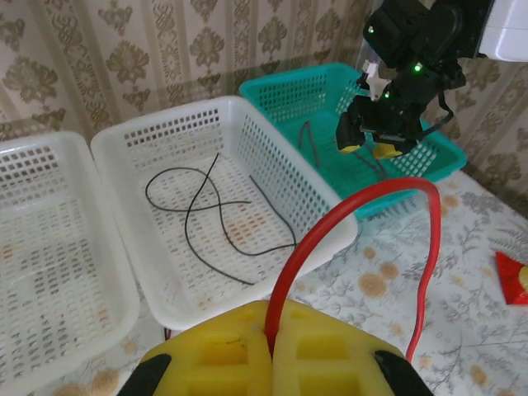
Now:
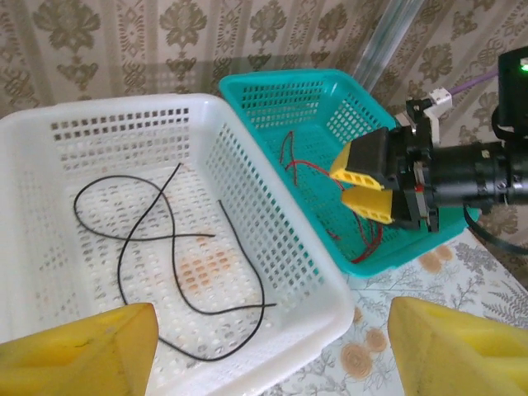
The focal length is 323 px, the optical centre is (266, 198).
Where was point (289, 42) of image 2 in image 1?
[293, 47]
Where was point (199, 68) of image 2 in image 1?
[223, 80]
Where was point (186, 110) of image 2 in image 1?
[215, 111]
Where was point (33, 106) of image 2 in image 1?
[110, 126]
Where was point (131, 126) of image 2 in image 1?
[178, 129]
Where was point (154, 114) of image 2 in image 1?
[193, 117]
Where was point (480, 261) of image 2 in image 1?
[486, 206]
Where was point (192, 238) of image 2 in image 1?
[234, 205]
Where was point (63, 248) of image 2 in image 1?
[142, 220]
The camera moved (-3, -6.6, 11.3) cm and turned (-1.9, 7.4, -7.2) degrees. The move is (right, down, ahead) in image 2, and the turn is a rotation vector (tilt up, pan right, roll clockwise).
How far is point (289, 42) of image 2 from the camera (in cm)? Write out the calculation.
In image 1: (293, 47)
Lens distortion: small
Corrected for the turn = (293, 47) rotated by (1.9, -7.4, 7.2) degrees = (271, 37)
Parallax in x = 271 − 289 = -18 px
Pixels from centre = 271 − 266 = 5 px
Depth = (focal length × move right − pixels from centre × move ahead) ÷ parallax = (323 × (-3) − 5 × 11.3) ÷ (-18) = (-969 − 56.5) ÷ (-18) = -1025.5 ÷ (-18) = 57.0 cm
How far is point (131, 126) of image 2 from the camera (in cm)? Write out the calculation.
In image 1: (178, 129)
Lens distortion: small
Corrected for the turn = (178, 129) rotated by (1.9, -7.4, 7.2) degrees = (141, 101)
Parallax in y = 101 − 126 = -25 px
Pixels from centre = 101 − 198 = -97 px
Depth = (focal length × move down − pixels from centre × move ahead) ÷ parallax = (323 × (-6.6) − (-97) × 11.3) ÷ (-25) = (-2131.8 − (-1096.1)) ÷ (-25) = -1035.7 ÷ (-25) = 41.4 cm
